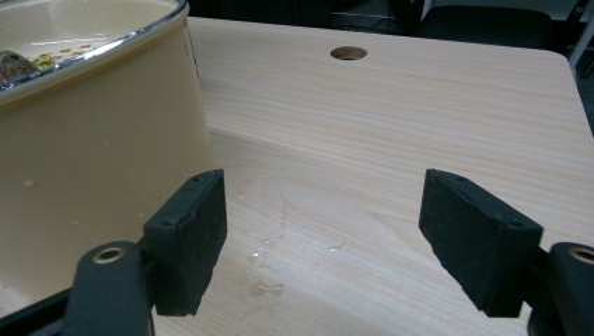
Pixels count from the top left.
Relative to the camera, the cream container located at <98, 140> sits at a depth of 12 cm.
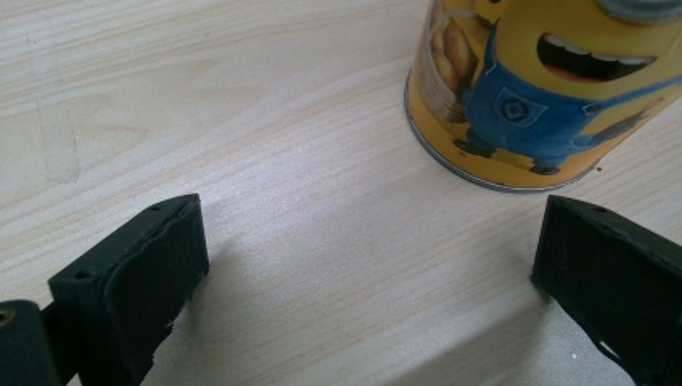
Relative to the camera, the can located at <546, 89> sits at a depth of 7 cm.
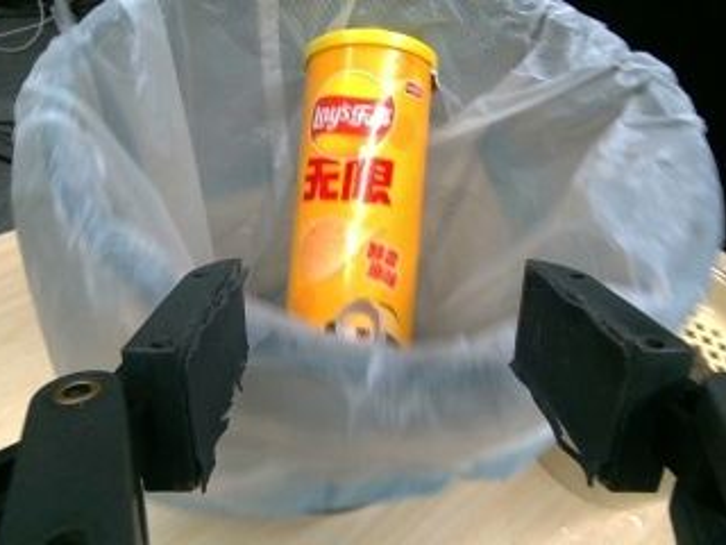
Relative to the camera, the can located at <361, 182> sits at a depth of 23 cm.
